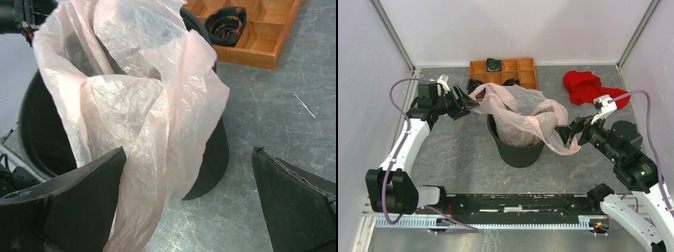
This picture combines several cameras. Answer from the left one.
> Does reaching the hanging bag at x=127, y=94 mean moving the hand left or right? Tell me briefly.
Compared with the jaws, the hanging bag at x=127, y=94 is off to the left.
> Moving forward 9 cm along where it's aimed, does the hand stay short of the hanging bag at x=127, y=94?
No.
